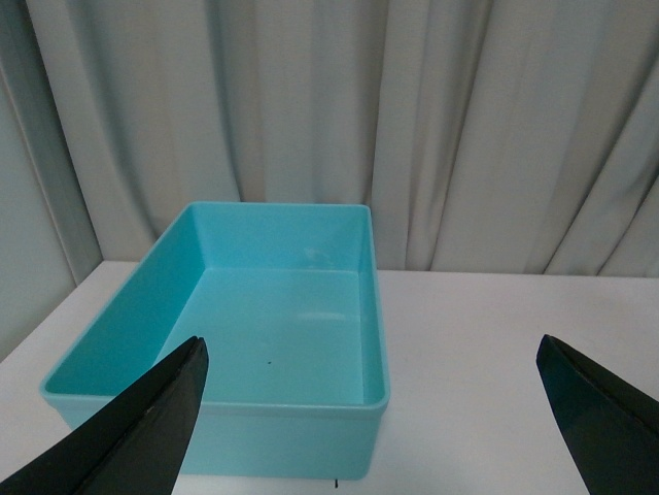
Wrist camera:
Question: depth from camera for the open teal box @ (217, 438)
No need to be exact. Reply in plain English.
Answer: The camera is 29 centimetres from the open teal box.

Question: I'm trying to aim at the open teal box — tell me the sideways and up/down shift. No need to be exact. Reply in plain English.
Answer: 9 centimetres to the left and 19 centimetres down, roughly.

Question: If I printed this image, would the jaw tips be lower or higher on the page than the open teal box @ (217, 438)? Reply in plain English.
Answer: The jaw tips are higher in the image.

